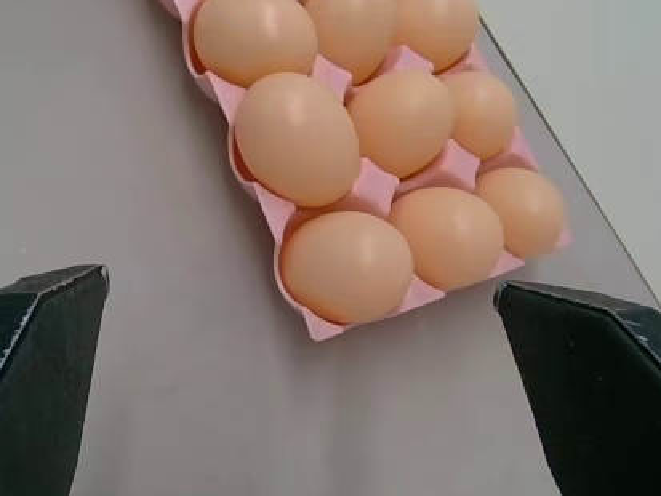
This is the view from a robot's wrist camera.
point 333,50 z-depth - 25.3 centimetres
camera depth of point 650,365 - 7.1 centimetres
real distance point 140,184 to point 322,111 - 7.3 centimetres
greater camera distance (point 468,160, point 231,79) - point 468,160
